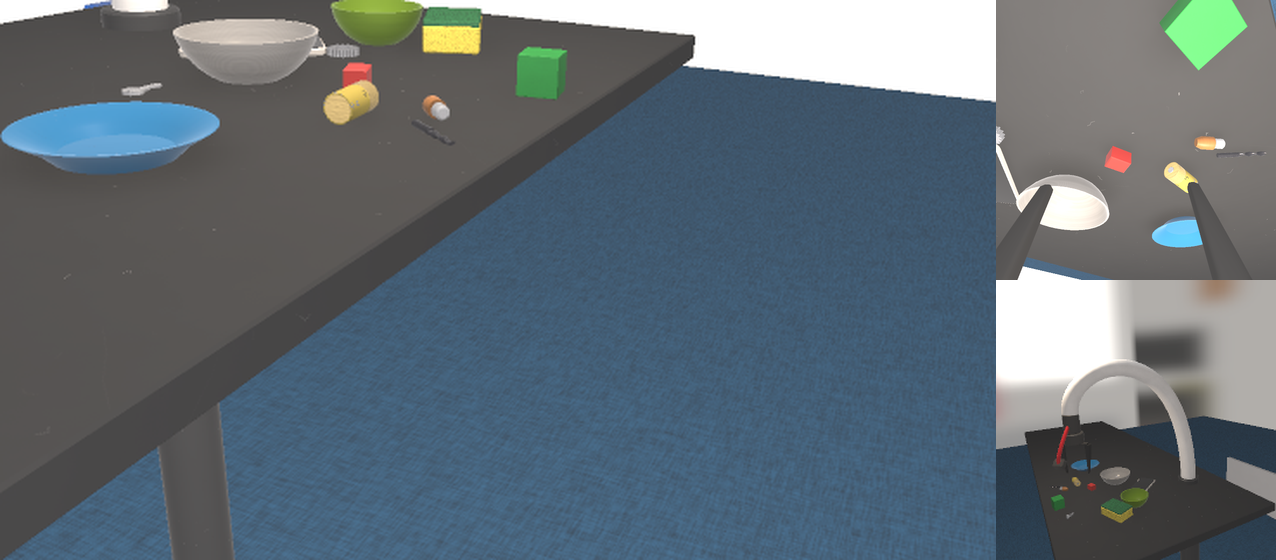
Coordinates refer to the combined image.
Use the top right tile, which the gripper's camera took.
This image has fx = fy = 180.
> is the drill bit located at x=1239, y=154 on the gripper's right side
yes
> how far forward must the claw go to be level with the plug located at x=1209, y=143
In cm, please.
roughly 9.2 cm
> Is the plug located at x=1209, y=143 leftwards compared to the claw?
no
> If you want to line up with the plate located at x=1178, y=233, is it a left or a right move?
right
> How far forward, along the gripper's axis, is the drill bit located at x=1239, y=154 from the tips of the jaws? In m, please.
roughly 0.103 m
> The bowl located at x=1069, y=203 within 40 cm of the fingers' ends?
yes
